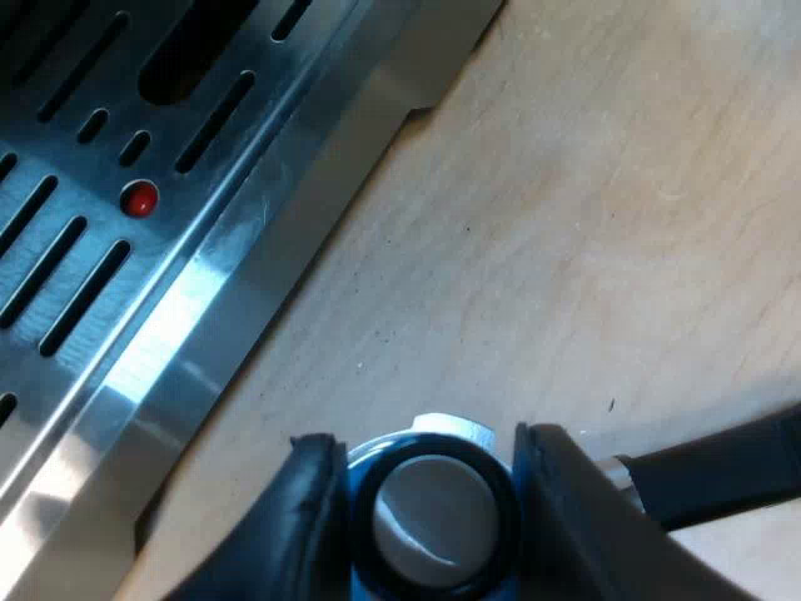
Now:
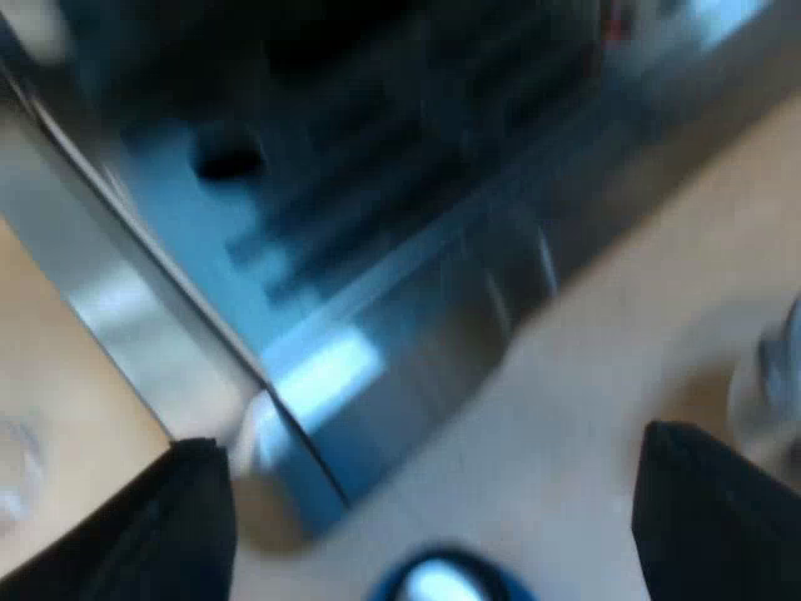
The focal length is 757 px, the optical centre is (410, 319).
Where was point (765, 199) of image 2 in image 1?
[384, 263]
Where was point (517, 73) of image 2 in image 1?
[46, 279]
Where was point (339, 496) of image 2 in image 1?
out of view
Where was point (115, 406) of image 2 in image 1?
out of view
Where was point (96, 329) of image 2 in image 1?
out of view
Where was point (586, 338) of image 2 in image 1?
[237, 469]
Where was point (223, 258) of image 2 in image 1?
out of view
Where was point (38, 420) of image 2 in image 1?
out of view
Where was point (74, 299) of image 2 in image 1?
out of view
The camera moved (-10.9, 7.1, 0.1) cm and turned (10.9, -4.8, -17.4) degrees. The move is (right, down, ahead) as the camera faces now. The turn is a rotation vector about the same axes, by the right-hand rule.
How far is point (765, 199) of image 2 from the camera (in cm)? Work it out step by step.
In image 1: (384, 263)
Lens distortion: small
Corrected for the turn = (384, 263) rotated by (-10.9, 4.8, 17.4) degrees = (443, 410)
Shift in x = 443 - 765 = -322 px
Pixels from centre = 443 - 410 = 33 px
Depth = (focal length * move right - pixels from centre * move ahead) / shift = (757 * (-10.9) - 33 * 0.1) / (-322) = (-8251.3 - 3.3) / (-322) = -8254.6 / (-322) = 25.6 cm
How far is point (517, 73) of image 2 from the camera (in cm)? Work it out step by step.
In image 1: (46, 279)
Lens distortion: small
Corrected for the turn = (46, 279) rotated by (-10.9, 4.8, 17.4) degrees = (128, 326)
Shift in x = 128 - 517 = -389 px
Pixels from centre = 128 - 410 = -282 px
Depth = (focal length * move right - pixels from centre * move ahead) / shift = (757 * (-10.9) - (-282) * 0.1) / (-389) = (-8251.3 - (-28.2)) / (-389) = -8223.1 / (-389) = 21.1 cm
